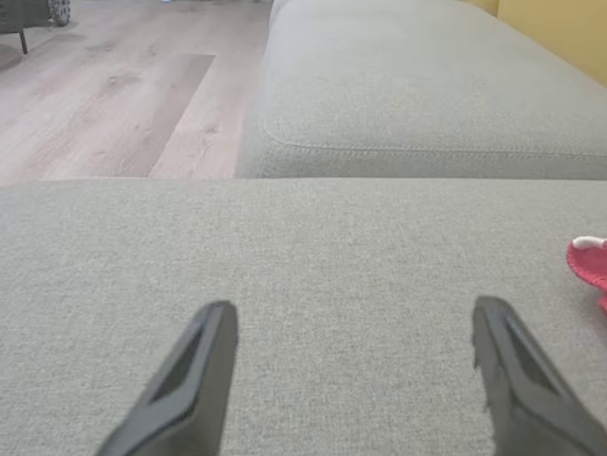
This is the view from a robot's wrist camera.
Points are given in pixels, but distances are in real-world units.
dist the point at (562, 405) to the point at (362, 104)? No need to be exact. Answer in a sentence.
The point at (362, 104) lies at a distance from the point at (562, 405) of about 27 inches.

please estimate depth for the point at (178, 411)
No need to be exact. Answer in a sentence.
The scene depth at the point at (178, 411) is 3 inches.

Along the viewing direction, how far away is the point at (562, 405)? No need to be exact. Answer in a sentence.
The point at (562, 405) sits 3 inches from the camera.

Tell me how far into the scene the point at (297, 39) sits, measured from the camera. No need to be exact. Answer in a sentence.
The point at (297, 39) lies at roughly 41 inches from the camera.

